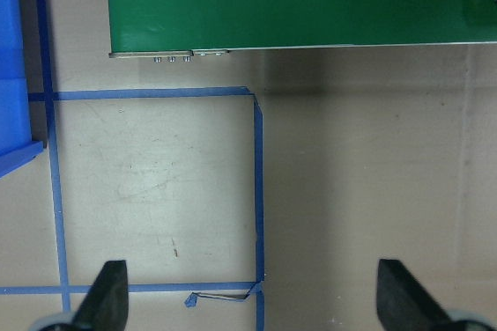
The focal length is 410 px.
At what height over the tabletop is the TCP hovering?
31.6cm.

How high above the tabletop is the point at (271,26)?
7.2cm.

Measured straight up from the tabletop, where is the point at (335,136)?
0.0cm.

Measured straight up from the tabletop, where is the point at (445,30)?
7.2cm.

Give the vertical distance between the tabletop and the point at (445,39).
7.2cm.

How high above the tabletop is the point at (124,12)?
7.1cm.

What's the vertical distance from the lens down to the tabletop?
46.6cm.

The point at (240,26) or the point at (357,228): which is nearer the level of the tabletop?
The point at (357,228).

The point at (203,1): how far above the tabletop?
7.1cm.

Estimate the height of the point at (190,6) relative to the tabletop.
7.1cm.

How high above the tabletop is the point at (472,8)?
7.0cm.

